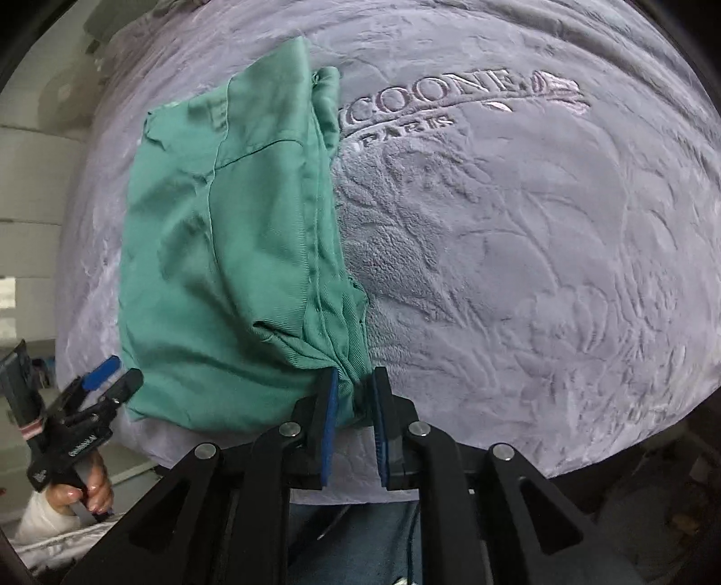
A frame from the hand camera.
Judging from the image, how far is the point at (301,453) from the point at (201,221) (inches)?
About 5.5 in, straight-line.
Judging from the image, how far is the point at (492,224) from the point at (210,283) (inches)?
About 5.7 in, straight-line.
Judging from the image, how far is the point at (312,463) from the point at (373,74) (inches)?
About 8.9 in, straight-line.
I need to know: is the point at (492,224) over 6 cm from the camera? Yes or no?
yes
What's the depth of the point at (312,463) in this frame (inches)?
About 2.7 in from the camera.
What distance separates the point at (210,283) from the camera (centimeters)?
I'd estimate 13.6 cm.
